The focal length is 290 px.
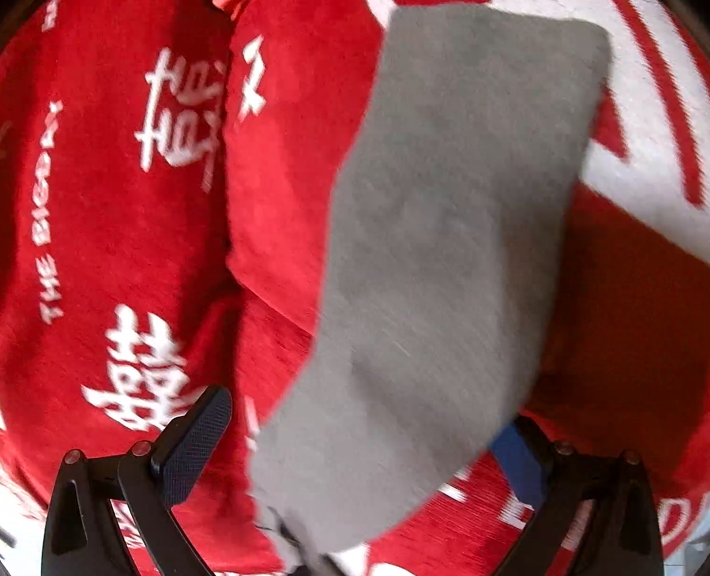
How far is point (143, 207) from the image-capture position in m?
0.24

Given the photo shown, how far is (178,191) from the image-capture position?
251 mm

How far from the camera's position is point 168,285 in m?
0.27

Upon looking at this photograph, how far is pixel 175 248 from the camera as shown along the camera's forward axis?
26.8 centimetres

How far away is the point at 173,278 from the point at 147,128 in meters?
0.17

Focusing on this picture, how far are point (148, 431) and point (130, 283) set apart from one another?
20.7 cm

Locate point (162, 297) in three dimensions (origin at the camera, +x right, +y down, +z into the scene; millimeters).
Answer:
(-214, 8, 273)

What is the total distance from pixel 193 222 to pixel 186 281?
6.6 cm

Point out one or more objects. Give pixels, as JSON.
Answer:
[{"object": "blanket", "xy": [106, 228]}, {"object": "grey garment", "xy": [453, 228]}]

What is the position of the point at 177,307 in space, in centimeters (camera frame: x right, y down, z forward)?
(-19.9, 2.0, 28.3)

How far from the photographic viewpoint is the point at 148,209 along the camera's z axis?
24.3cm

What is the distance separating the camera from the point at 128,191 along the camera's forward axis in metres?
0.23

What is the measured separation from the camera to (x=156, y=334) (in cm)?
27.6

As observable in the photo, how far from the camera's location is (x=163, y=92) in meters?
0.20

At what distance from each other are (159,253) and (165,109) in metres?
0.16
